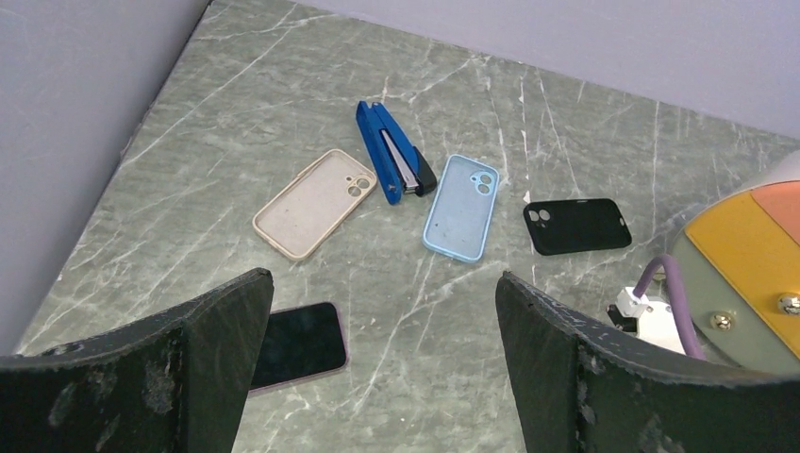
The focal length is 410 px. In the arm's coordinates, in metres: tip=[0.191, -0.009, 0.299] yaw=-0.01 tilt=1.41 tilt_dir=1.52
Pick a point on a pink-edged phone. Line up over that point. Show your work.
Pink-edged phone: pixel (297, 343)
Where the gripper would land: (322, 390)
Gap right in the image ≈ -0.029 m
Gap up in the image ≈ 0.042 m
Image right, in the arm's axes = (cos(yaw), sin(yaw)) = (cos(-0.01), sin(-0.01)) = (1.000, -0.010)
Image up, in the arm's axes = (-sin(yaw), cos(yaw)) = (0.010, 1.000)
Move = gap right × image right + gap up × image up = -0.029 × (1.000, -0.010) + 0.042 × (0.010, 1.000) = (-0.029, 0.042) m
Goal = tip + move = (0.191, -0.009) + (-0.029, 0.042) = (0.162, 0.033) m
Distance to move = √((-0.029)² + 0.042²) = 0.051 m
Lined up to begin with (within 0.02 m)? 0.051 ≥ 0.02, so no
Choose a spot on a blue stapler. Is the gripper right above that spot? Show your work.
Blue stapler: pixel (391, 152)
Where the gripper would land: (322, 390)
Gap right in the image ≈ 0.058 m
Gap up in the image ≈ 0.286 m
Image right, in the arm's axes = (cos(yaw), sin(yaw)) = (cos(-0.01), sin(-0.01)) = (1.000, -0.010)
Image up, in the arm's axes = (-sin(yaw), cos(yaw)) = (0.010, 1.000)
Move = gap right × image right + gap up × image up = 0.058 × (1.000, -0.010) + 0.286 × (0.010, 1.000) = (0.061, 0.285) m
Goal = tip + move = (0.191, -0.009) + (0.061, 0.285) = (0.252, 0.276) m
Distance to move = √(0.061² + 0.285²) = 0.291 m
Lined up (within 0.02 m)? 0.291 ≥ 0.02, so no
